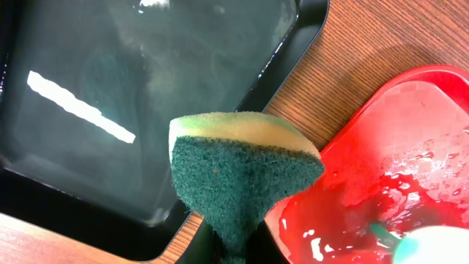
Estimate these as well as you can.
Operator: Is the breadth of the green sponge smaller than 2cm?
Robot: no
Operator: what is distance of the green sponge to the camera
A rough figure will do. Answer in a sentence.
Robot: The estimated depth of the green sponge from the camera is 6cm.
